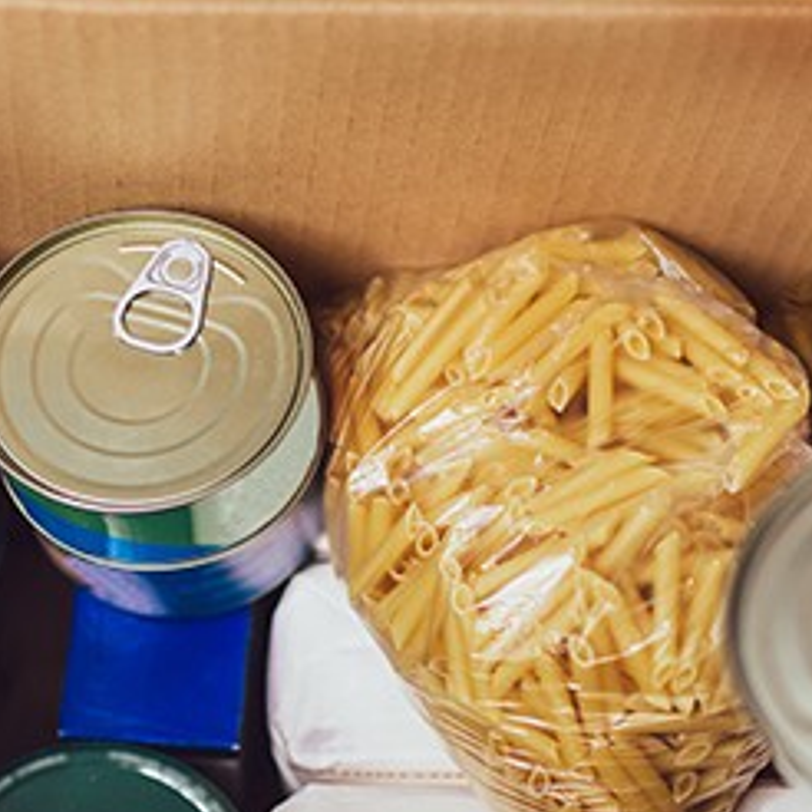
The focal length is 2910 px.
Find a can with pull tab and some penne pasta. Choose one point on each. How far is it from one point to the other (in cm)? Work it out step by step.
Can with pull tab: pixel (153, 407), depth ≈ 65.6 cm
Penne pasta: pixel (566, 536), depth ≈ 63.2 cm
Difference in the image plane ≈ 9.4 cm
Depth difference = 65.6 - 63.2 = 2.4 cm
Distance = √(difference in the image plane² + depth difference²) = √(9.4² + 2.4²) = 9.7 cm
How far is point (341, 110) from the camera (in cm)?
65.7
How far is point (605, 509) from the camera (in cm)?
63.2
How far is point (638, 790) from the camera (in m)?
0.63
